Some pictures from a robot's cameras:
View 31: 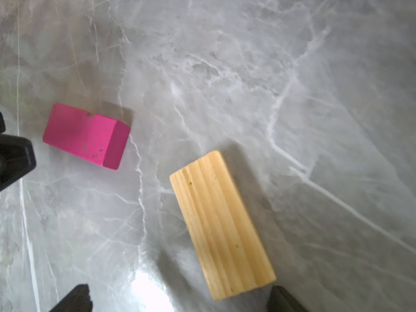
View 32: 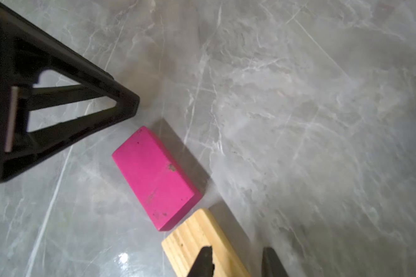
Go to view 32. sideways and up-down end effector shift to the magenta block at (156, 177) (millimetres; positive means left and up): (50, 10)
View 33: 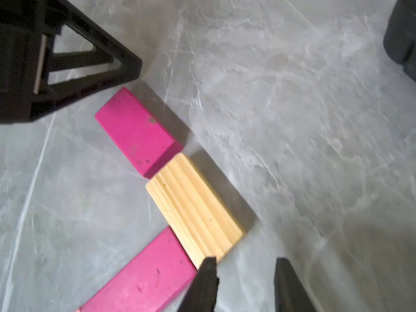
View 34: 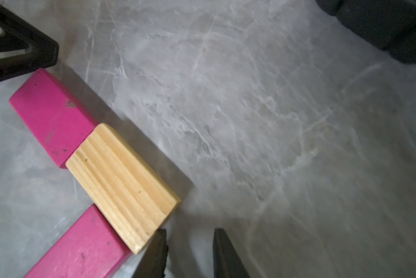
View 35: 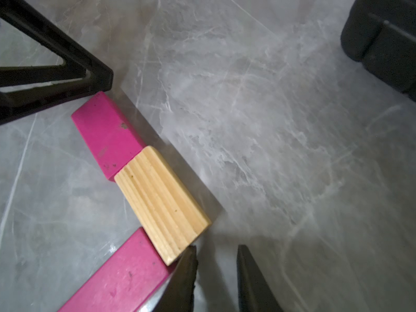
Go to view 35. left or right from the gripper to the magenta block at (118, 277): left
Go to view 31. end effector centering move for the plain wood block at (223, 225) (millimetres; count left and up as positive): (-19, 25)
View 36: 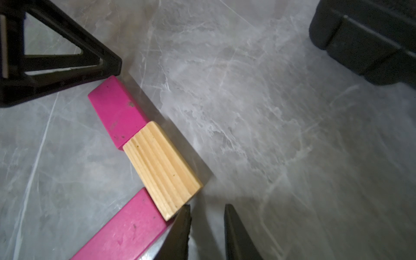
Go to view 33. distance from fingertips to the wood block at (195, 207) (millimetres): 53
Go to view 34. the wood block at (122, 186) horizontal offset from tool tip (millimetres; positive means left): 34
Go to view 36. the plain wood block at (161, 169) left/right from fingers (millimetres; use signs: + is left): 31
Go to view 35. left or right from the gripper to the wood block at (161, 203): left
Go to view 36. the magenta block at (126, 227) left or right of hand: left
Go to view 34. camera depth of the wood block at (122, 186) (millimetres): 100
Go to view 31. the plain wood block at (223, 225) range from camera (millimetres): 99
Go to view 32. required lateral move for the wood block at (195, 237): left
